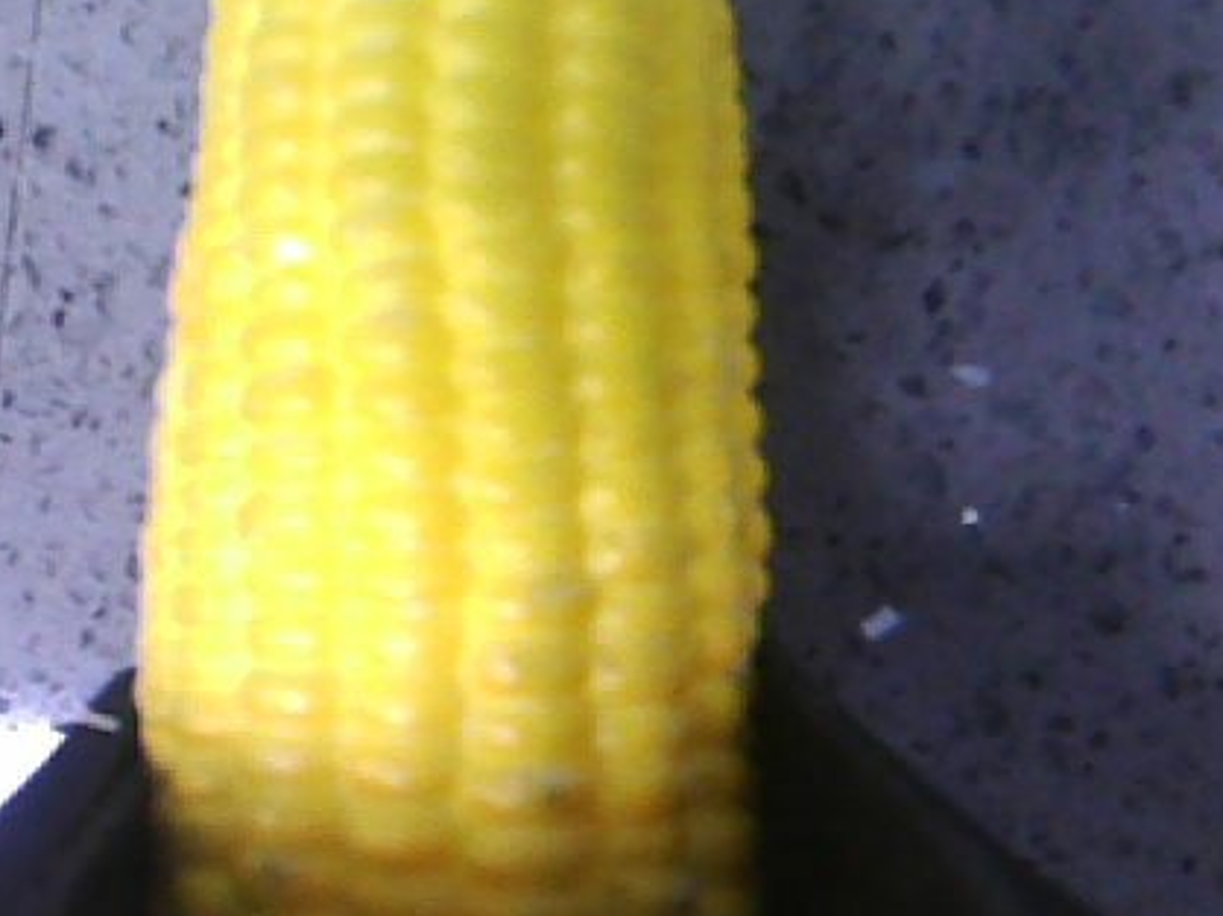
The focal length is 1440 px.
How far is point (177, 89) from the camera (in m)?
0.146
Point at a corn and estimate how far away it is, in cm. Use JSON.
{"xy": [454, 528], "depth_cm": 9.4}
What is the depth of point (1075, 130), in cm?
13.6
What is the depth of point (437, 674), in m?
0.092
